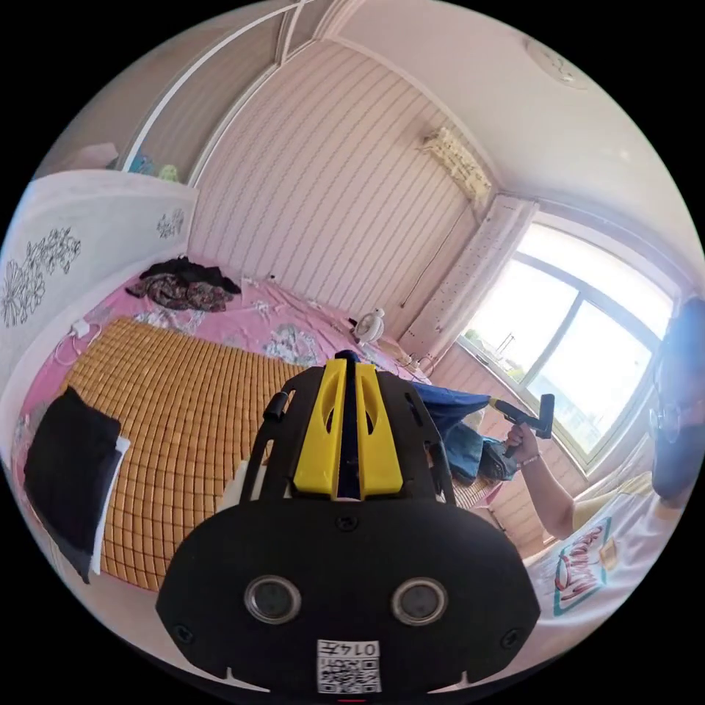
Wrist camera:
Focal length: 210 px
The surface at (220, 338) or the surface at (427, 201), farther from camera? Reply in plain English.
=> The surface at (427, 201) sits farther back.
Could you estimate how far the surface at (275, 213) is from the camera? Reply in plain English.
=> Around 1.38m.
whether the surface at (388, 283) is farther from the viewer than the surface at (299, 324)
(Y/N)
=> Y
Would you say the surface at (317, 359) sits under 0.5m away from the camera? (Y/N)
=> N
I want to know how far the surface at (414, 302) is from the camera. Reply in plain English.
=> I'd say 2.43m.
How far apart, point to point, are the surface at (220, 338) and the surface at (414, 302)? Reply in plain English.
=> 2.19m
